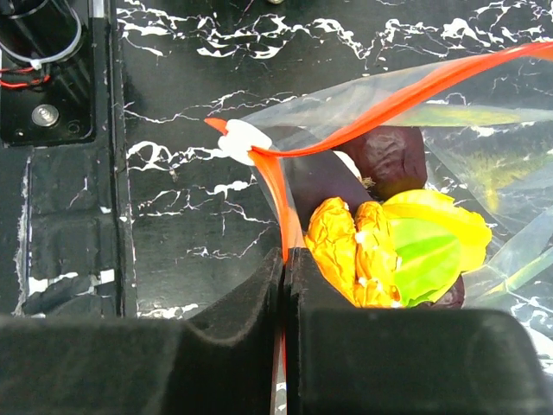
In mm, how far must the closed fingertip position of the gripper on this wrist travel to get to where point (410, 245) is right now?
87

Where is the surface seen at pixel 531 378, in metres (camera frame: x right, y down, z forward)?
(0.021, 0.014, 0.028)

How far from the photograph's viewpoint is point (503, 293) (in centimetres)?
32.1

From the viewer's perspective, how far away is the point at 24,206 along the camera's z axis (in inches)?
12.07

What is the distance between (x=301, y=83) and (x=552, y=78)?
289mm

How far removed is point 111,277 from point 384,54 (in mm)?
332

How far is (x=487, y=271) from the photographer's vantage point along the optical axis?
0.33 meters

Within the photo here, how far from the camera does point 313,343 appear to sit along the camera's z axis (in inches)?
1.45

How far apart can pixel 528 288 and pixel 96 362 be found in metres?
0.39

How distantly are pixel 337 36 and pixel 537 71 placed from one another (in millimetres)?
230

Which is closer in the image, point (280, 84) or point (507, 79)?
point (280, 84)

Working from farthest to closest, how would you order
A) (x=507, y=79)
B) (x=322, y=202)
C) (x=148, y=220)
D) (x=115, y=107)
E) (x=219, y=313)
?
(x=507, y=79)
(x=115, y=107)
(x=148, y=220)
(x=322, y=202)
(x=219, y=313)

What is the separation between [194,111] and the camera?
1.128 feet

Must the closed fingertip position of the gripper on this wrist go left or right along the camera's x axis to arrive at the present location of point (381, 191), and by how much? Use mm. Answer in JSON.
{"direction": "right", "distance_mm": 63}

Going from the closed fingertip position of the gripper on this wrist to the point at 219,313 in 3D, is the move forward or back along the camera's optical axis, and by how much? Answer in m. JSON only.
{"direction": "back", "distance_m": 0.068}

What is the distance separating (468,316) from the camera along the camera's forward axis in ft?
0.10

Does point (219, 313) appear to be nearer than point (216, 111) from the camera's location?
Yes

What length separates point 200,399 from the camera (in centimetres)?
4.7

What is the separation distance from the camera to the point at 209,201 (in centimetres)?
32.2

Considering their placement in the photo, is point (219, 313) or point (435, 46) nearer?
point (219, 313)

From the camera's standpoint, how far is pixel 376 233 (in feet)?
0.61

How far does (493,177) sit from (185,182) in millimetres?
293

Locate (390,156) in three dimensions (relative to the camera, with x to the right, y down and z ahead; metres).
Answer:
(0.075, -0.033, 0.239)

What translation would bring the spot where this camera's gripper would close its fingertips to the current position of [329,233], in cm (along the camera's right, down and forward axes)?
(2.2, -0.6, 3.4)

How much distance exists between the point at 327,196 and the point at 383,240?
1.46 inches

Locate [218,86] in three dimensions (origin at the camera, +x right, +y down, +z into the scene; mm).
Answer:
(-53, -113, 353)

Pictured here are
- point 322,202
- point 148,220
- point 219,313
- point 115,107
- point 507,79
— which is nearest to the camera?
point 219,313
